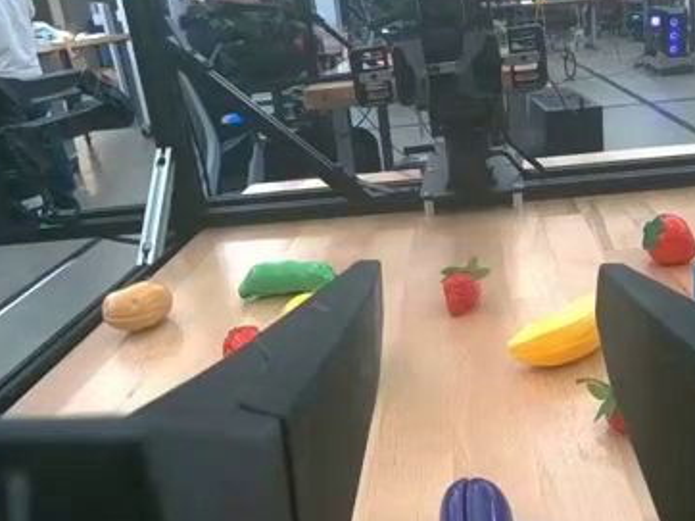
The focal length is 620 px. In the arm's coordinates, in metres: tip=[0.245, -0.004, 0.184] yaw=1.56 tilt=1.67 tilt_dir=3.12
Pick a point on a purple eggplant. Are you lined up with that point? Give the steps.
Purple eggplant: pixel (471, 510)
Going straight down, the gripper lands: below the picture
Error right in the picture ≈ -0.012 m
Error up in the picture ≈ 0.132 m
Picture right, in the arm's axes = (cos(yaw), sin(yaw)) = (cos(1.56), sin(1.56)) = (0.011, 1.000)
Picture up, in the arm's axes = (-sin(yaw), cos(yaw)) = (-1.000, 0.011)
Move = error right × picture right + error up × picture up = -0.012 × (0.011, 1.000) + 0.132 × (-1.000, 0.011) = (-0.132, -0.011) m
Goal = tip + move = (0.245, -0.004) + (-0.132, -0.011) = (0.113, -0.015) m
Length of the move = √((-0.132)² + (-0.011)²) = 0.132 m
Lined up (within 0.02 m)? 0.132 ≥ 0.02, so no
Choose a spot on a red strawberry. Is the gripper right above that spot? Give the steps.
Red strawberry: pixel (463, 289)
Going straight down, the gripper lands: below the picture
Error right in the picture ≈ -0.007 m
Error up in the picture ≈ 0.378 m
Picture right, in the arm's axes = (cos(yaw), sin(yaw)) = (cos(1.56), sin(1.56)) = (0.011, 1.000)
Picture up, in the arm's axes = (-sin(yaw), cos(yaw)) = (-1.000, 0.011)
Move = error right × picture right + error up × picture up = -0.007 × (0.011, 1.000) + 0.378 × (-1.000, 0.011) = (-0.378, -0.003) m
Goal = tip + move = (0.245, -0.004) + (-0.378, -0.003) = (-0.133, -0.007) m
Length of the move = √((-0.378)² + (-0.003)²) = 0.378 m
Lined up (within 0.02 m)? 0.378 ≥ 0.02, so no
